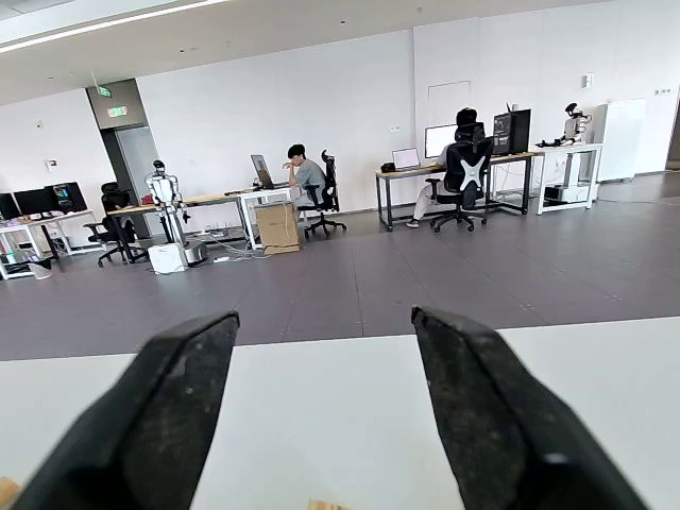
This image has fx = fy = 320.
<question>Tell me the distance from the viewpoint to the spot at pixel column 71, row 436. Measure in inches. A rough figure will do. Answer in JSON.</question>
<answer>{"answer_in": 2}</answer>
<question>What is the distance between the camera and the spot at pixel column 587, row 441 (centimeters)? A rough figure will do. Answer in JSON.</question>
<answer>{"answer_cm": 5}</answer>
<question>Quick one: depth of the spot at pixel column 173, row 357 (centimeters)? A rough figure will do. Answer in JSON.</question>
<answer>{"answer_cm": 7}</answer>
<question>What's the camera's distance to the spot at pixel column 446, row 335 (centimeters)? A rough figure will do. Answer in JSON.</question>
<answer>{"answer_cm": 8}</answer>
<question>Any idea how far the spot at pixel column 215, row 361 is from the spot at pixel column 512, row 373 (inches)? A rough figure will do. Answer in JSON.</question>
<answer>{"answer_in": 3}</answer>
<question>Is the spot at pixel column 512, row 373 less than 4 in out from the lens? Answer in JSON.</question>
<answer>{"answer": true}</answer>
